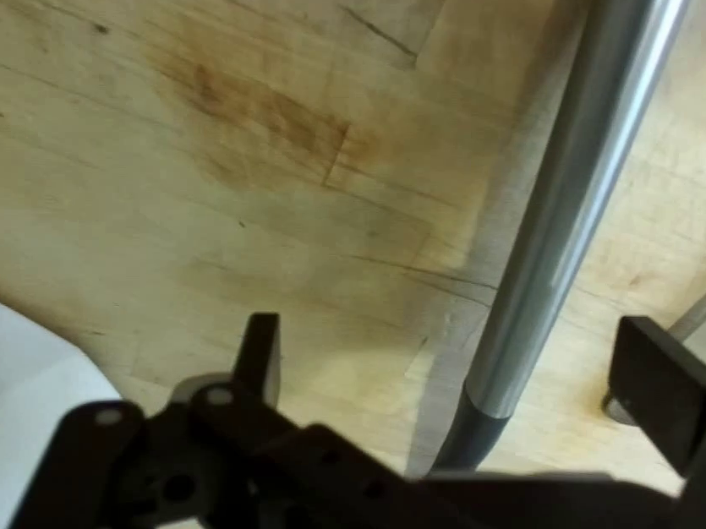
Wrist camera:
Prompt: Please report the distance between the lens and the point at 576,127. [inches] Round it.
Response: 7 in

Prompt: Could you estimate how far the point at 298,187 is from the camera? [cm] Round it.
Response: 21 cm

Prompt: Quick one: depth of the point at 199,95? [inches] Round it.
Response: 7 in

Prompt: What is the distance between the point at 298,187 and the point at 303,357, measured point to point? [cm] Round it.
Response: 8 cm

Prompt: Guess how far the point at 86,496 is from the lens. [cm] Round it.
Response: 9 cm

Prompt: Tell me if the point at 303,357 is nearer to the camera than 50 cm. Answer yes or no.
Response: Yes

